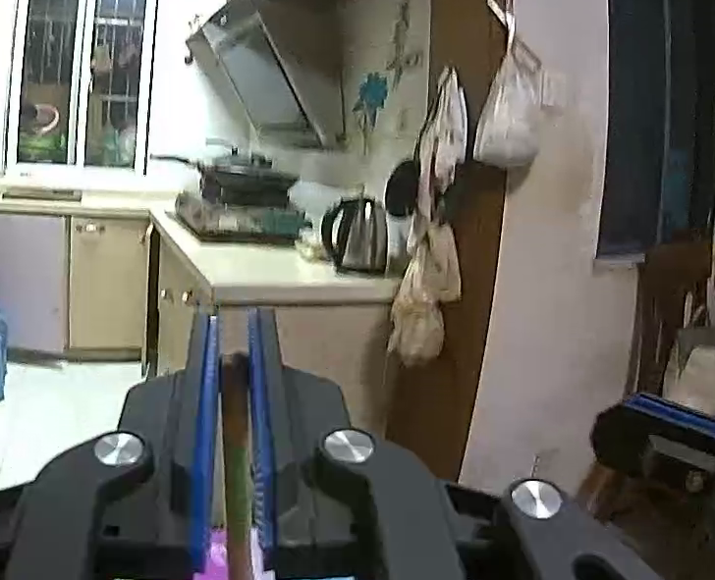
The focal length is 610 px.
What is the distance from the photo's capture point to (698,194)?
193.2cm

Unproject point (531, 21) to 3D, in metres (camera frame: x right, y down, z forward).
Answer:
(0.436, -0.606, 1.283)

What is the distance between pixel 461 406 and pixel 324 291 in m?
0.453

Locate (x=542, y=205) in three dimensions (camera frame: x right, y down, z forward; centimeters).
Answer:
(45.3, -18.8, 140.8)

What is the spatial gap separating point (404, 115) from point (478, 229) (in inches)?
19.76

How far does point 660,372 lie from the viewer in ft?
5.516

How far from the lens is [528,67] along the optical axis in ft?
4.112

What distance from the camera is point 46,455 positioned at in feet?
6.171

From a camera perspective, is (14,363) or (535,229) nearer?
(535,229)

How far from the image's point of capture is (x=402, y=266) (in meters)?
1.631

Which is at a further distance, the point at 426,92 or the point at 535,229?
the point at 426,92

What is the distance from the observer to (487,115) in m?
1.245

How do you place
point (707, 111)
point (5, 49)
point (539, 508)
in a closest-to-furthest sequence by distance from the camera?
point (539, 508) → point (707, 111) → point (5, 49)

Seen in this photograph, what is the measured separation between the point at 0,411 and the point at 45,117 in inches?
65.85

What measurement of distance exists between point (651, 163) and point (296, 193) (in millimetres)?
1322

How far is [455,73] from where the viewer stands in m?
1.375

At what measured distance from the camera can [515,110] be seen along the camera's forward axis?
1253 mm

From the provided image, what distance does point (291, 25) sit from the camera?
191.6 centimetres

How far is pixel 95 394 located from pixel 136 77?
1.769m

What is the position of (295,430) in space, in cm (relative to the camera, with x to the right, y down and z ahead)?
(-0.9, 2.2, 9.1)

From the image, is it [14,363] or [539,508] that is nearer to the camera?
[539,508]

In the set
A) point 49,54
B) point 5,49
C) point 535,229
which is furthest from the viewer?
point 49,54

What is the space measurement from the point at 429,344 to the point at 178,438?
1369 millimetres
